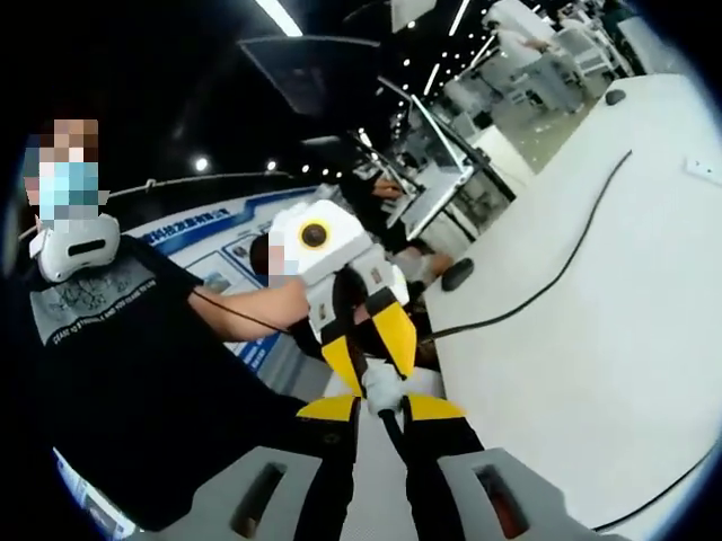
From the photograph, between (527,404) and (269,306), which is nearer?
(527,404)

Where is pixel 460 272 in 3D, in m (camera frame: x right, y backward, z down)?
(0.204, -0.521, -0.019)

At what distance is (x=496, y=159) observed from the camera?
1554 mm

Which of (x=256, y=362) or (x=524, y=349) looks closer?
(x=524, y=349)

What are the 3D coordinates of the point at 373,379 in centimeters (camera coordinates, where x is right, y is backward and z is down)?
(0.1, -11.3, 5.0)

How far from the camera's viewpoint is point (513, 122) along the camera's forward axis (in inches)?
122.63

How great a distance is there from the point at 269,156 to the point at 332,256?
145.73 inches

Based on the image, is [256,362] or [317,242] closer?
[317,242]

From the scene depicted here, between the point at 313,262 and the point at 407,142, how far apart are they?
17.167 feet

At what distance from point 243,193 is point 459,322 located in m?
3.143

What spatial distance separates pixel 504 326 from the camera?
333 mm

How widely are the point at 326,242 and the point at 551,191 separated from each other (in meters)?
0.537

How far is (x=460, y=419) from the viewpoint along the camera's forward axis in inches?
2.98

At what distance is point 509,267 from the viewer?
0.412m

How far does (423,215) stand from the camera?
63.5cm

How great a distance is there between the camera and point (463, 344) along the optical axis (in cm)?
39.3

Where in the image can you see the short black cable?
(397, 437)

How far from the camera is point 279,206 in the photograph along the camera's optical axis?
9.852 ft
